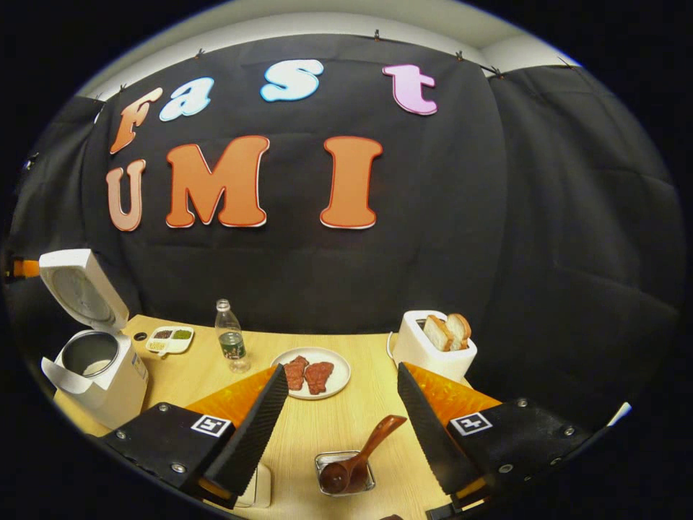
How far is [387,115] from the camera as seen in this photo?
1.855ft

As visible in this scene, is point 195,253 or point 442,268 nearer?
point 195,253

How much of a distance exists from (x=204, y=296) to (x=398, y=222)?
676 millimetres

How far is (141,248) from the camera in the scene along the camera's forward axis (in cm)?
56.0

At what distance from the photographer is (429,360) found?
0.389m

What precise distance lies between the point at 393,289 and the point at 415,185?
0.367m

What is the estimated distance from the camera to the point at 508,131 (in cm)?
58.7

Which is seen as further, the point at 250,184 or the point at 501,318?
the point at 501,318

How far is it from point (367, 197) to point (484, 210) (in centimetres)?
41.0

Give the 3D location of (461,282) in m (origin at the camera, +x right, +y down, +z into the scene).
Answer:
(0.403, 0.088, 0.737)

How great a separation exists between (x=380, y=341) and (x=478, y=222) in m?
0.550

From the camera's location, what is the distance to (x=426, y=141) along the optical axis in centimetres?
60.1

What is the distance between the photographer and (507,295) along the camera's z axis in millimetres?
657

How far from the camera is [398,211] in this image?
0.654 metres

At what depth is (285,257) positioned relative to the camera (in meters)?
0.653

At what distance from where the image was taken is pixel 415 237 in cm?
68.0

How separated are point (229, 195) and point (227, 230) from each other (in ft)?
0.386

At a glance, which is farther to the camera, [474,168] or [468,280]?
[468,280]

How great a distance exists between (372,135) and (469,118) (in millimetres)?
398

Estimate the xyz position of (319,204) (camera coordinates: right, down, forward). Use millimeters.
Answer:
(-74, -176, 622)

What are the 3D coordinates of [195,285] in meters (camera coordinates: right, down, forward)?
(-0.495, 0.094, 0.644)
